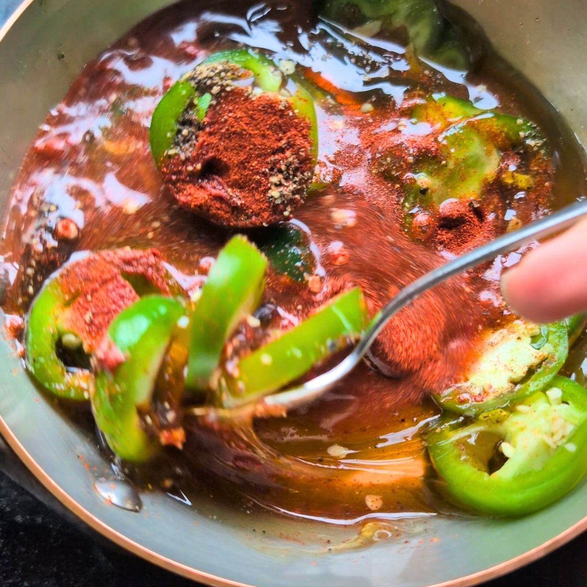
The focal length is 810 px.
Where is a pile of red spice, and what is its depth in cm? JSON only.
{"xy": [242, 160], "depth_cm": 14.0}
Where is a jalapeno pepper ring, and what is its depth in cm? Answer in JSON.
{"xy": [508, 369], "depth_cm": 14.5}
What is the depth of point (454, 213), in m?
0.150
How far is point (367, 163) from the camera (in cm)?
15.2
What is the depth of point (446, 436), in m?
0.146
